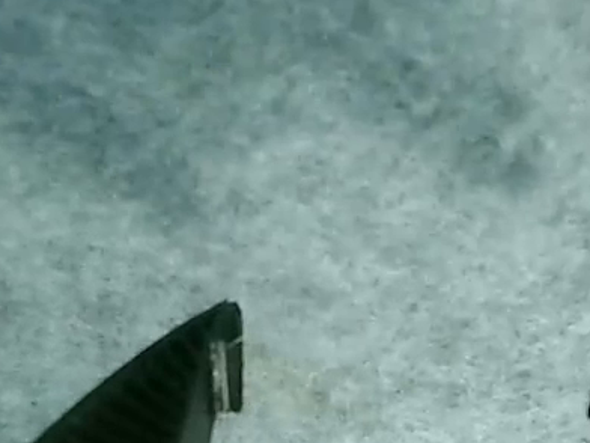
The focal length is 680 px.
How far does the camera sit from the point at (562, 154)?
Somewhere near 12.6cm.
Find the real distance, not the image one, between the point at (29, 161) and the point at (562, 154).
That's roughly 10.0cm.
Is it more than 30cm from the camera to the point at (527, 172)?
No.
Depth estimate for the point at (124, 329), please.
I'd say 15.2cm.
